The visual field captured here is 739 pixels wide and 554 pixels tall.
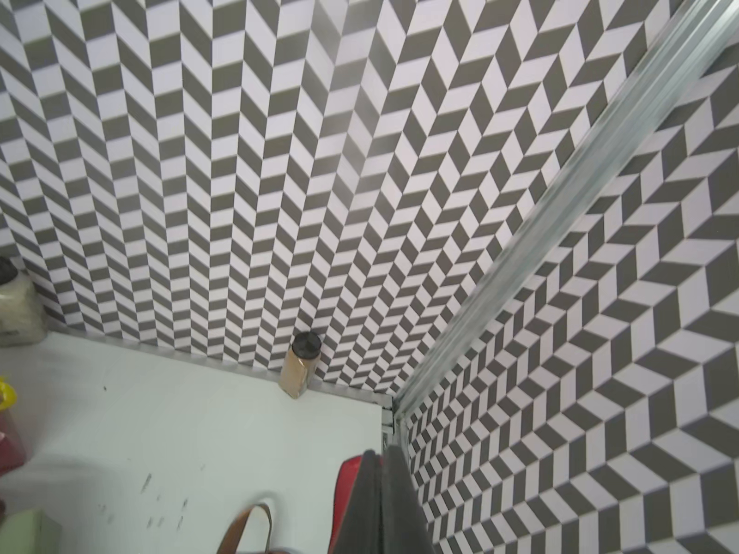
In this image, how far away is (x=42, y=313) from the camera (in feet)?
1.454

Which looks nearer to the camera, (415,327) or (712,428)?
(712,428)

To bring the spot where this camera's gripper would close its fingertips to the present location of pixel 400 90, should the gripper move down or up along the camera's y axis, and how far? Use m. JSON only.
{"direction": "up", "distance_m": 0.221}

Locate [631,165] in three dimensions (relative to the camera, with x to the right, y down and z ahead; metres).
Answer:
(0.261, -0.104, 0.325)

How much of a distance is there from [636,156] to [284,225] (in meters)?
0.384

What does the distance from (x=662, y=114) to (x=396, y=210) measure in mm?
261

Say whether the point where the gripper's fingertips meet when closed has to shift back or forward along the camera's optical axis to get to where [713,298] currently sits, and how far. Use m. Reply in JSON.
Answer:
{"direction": "forward", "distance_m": 0.144}

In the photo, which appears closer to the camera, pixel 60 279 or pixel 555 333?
pixel 555 333

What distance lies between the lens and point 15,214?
0.378 m

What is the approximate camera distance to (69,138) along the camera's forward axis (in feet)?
1.069

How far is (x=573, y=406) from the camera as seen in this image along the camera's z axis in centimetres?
31.3

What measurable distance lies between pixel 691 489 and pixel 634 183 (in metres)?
0.245

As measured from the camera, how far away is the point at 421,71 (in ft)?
0.974

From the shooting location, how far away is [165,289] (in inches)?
18.00

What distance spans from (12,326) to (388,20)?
595 millimetres

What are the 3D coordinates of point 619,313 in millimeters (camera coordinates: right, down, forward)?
(231, 32, 298)

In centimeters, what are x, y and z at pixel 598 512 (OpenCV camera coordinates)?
(19.2, 18.6, 26.5)

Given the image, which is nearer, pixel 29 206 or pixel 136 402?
pixel 29 206

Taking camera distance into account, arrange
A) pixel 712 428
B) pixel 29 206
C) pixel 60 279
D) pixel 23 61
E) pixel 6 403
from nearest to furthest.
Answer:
pixel 712 428 → pixel 23 61 → pixel 6 403 → pixel 29 206 → pixel 60 279

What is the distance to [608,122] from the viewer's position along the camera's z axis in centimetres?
32.0

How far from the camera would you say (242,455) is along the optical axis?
44.6 centimetres

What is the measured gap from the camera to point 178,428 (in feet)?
1.439

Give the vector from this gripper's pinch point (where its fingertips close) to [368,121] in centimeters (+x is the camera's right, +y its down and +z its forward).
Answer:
(0.2, -20.2, 22.9)

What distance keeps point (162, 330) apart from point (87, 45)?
374 millimetres

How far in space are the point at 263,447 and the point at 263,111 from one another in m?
0.434

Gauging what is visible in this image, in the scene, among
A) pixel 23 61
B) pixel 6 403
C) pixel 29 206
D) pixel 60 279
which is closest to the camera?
pixel 23 61

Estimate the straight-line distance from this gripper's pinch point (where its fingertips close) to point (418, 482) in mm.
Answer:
519
